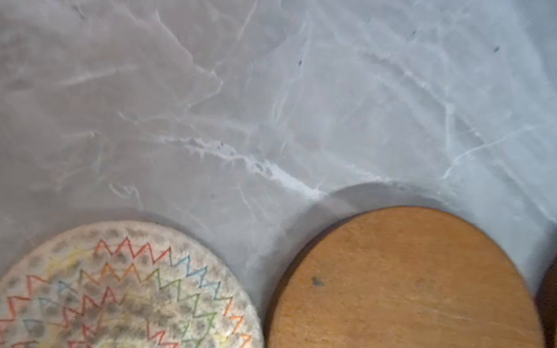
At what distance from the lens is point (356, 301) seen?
0.138 meters

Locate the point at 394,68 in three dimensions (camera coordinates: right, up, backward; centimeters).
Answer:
(4.6, 4.0, -17.3)

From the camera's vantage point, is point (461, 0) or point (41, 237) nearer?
point (41, 237)

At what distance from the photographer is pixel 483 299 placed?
0.501 ft

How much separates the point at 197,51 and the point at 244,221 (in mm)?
66

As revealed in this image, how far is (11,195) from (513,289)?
0.634 feet

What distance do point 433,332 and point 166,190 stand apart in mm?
113

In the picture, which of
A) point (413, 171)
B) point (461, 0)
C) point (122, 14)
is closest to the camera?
point (122, 14)

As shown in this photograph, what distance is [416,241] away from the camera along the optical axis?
14.9 centimetres

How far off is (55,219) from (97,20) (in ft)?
0.242

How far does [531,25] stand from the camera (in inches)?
7.69

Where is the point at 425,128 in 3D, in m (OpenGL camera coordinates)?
(0.059, 0.016, -0.172)

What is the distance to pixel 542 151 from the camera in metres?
0.185

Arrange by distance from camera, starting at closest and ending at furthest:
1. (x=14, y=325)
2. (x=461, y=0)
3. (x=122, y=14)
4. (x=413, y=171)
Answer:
1. (x=14, y=325)
2. (x=122, y=14)
3. (x=413, y=171)
4. (x=461, y=0)

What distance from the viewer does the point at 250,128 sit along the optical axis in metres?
0.151

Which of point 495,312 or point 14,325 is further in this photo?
point 495,312

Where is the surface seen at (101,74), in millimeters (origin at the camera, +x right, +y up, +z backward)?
(-69, 35, -139)

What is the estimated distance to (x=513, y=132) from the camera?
183 mm

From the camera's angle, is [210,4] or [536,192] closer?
[210,4]

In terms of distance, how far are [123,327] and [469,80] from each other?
172 millimetres

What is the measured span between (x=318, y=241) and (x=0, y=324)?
0.380 feet

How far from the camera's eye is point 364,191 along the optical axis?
0.524ft

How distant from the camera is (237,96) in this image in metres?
0.152
